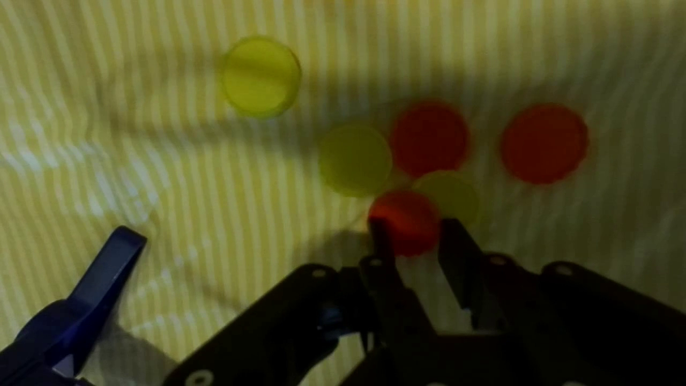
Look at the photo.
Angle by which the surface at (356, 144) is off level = 1°
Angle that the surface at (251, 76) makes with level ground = 13°
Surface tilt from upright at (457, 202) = 84°
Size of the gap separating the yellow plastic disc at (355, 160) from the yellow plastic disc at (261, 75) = 0.019 m
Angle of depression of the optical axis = 72°
